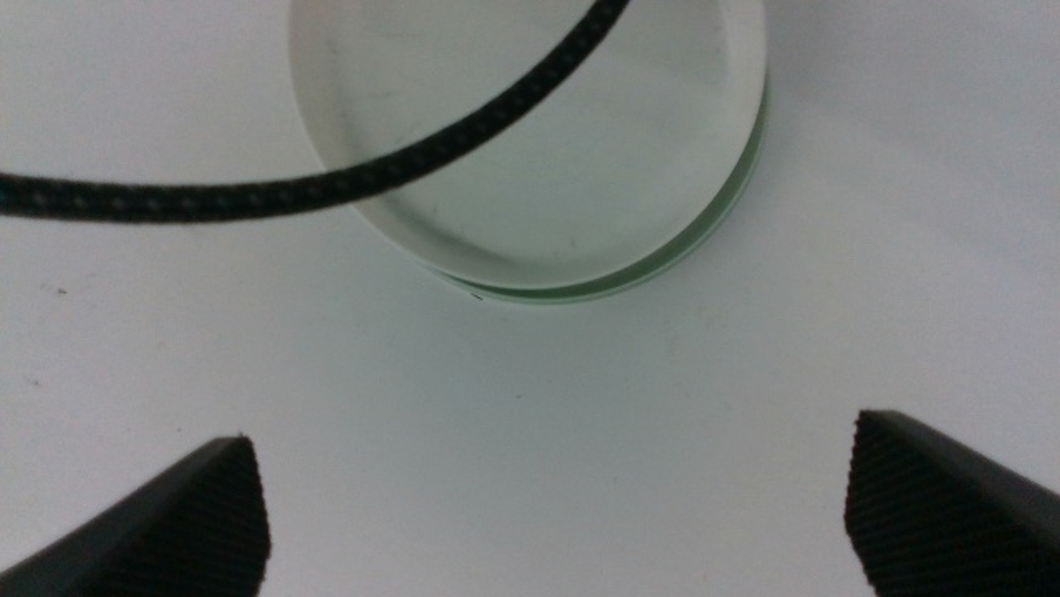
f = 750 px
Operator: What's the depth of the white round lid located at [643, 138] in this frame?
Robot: 324 mm
